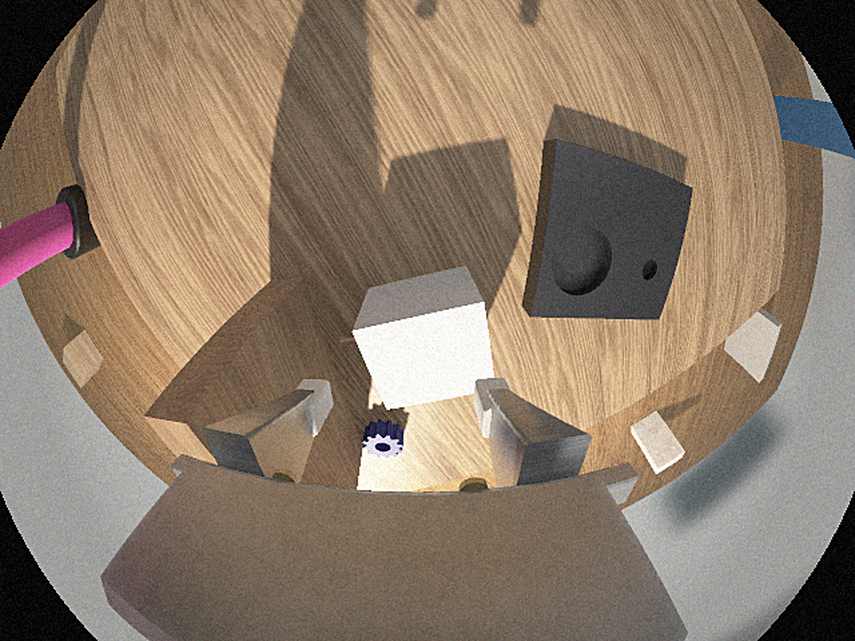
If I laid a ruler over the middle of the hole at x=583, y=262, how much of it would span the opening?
around 5.1 centimetres
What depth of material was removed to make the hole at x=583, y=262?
around 0.9 centimetres
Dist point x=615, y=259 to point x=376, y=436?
around 25.3 centimetres
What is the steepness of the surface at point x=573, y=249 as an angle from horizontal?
around 0°
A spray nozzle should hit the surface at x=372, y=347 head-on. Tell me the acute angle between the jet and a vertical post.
around 0°
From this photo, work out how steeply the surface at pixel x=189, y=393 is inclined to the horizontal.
around 90°
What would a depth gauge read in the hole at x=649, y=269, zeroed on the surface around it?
around 0.7 centimetres
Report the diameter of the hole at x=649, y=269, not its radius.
around 1.8 centimetres
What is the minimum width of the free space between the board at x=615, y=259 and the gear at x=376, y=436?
around 16.4 centimetres
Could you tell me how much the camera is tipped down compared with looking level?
around 61°
